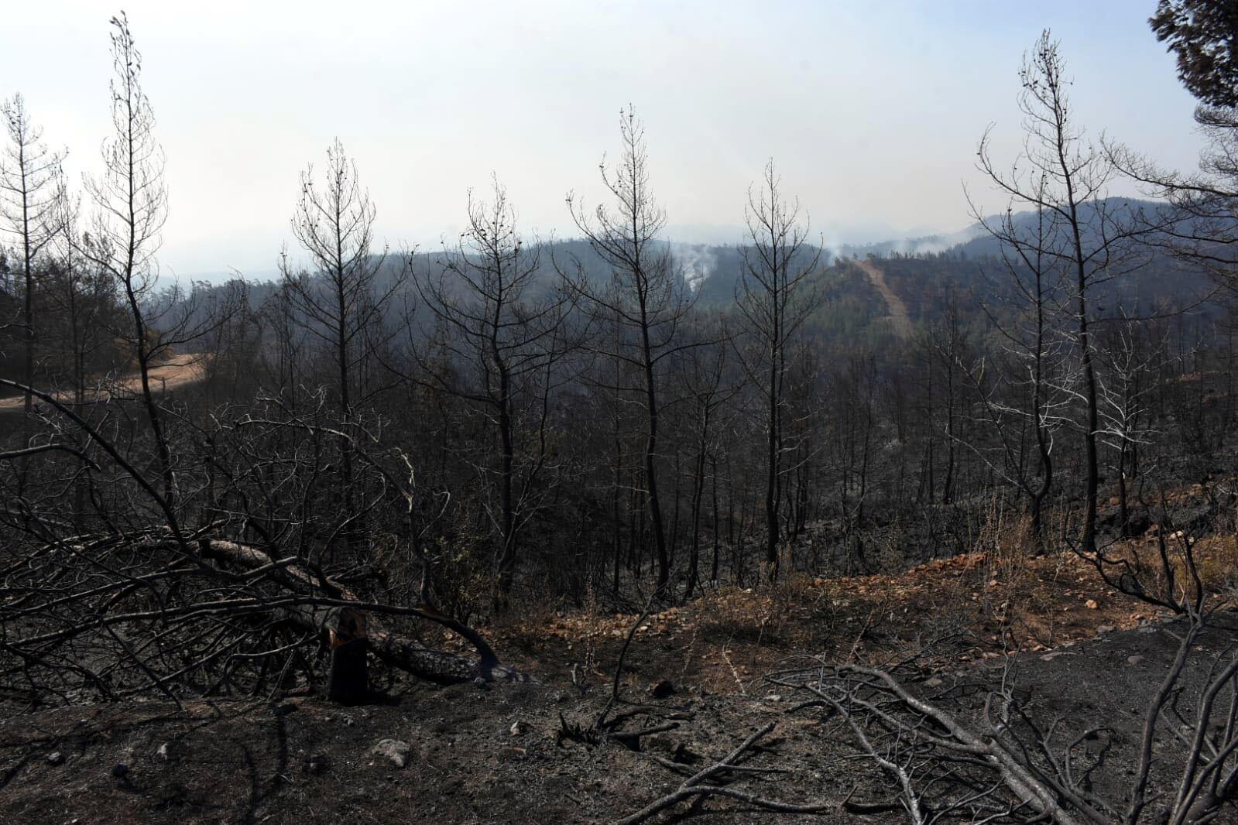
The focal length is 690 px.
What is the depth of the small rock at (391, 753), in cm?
282.2
